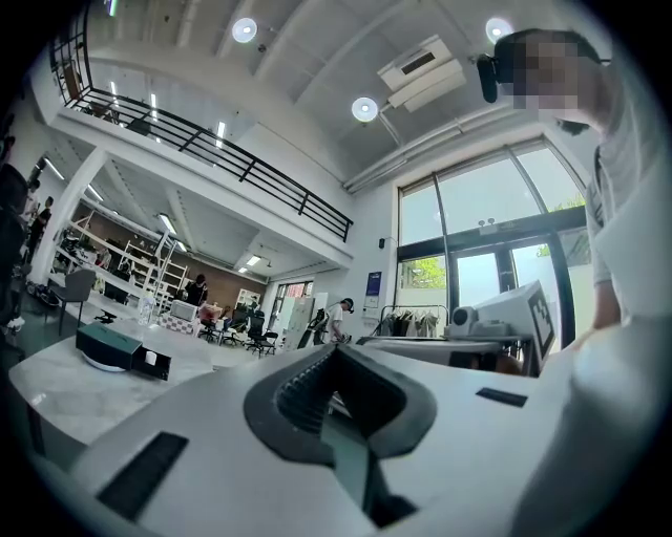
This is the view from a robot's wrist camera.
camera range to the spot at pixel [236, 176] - 2.34 meters.
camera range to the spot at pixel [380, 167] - 3.43 meters.
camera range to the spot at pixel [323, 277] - 4.14 meters.
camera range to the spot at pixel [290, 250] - 3.91 meters.
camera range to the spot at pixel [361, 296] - 2.94 meters.
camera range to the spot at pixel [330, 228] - 3.65 meters.
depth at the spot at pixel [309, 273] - 4.67 meters.
